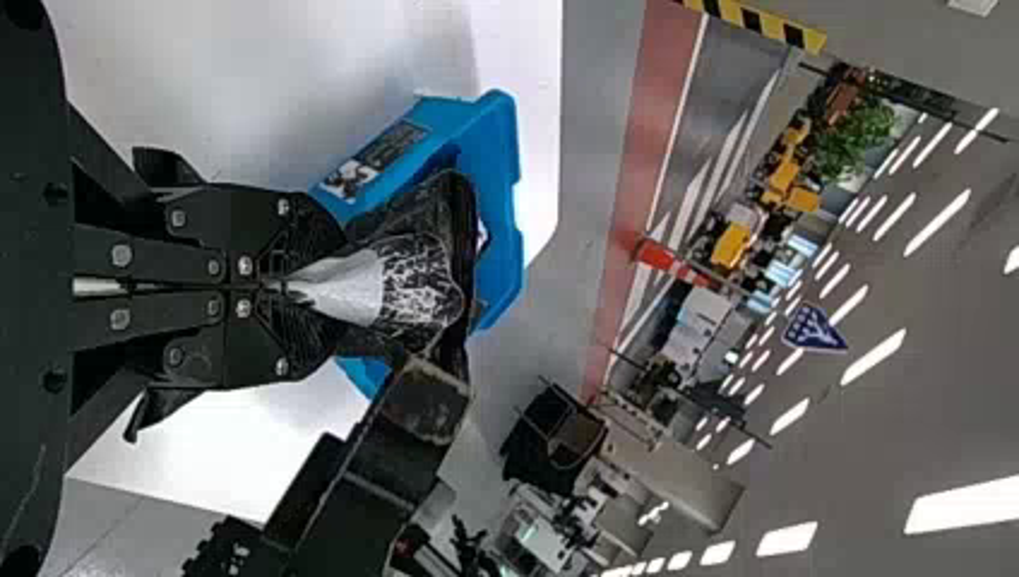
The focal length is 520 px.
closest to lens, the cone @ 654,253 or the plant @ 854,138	the cone
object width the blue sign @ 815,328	0.39 meters
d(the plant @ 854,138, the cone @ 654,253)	6.79 meters
